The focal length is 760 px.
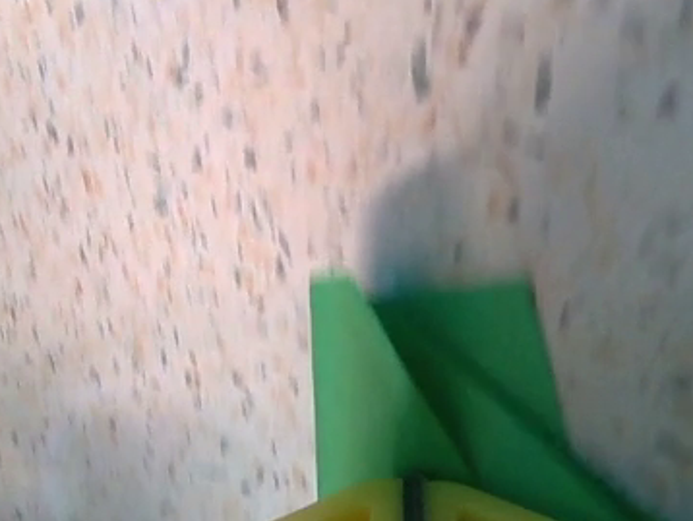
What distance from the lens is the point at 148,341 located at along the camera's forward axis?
14.4cm

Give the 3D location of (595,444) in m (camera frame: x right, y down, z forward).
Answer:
(0.026, 0.019, 0.079)

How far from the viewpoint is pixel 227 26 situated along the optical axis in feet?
0.35

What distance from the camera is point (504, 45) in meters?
0.08

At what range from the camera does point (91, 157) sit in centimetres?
14.5

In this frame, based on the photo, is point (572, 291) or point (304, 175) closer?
point (572, 291)

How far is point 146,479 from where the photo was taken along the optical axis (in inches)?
6.21

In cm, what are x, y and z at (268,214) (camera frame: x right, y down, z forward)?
(-1.1, -0.7, 11.0)

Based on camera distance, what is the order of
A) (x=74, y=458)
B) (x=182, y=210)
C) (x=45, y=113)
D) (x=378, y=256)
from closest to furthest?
1. (x=378, y=256)
2. (x=182, y=210)
3. (x=45, y=113)
4. (x=74, y=458)

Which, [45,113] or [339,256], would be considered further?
[45,113]

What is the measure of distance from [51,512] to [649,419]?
17.4cm

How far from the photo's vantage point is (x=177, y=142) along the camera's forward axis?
12.3 centimetres

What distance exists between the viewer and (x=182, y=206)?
0.13 metres

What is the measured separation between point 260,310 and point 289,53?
39mm

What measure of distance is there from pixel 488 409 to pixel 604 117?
0.114 ft

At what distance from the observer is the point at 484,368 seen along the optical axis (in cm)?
8.5

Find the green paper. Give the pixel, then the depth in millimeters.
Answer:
(440,376), 89 millimeters
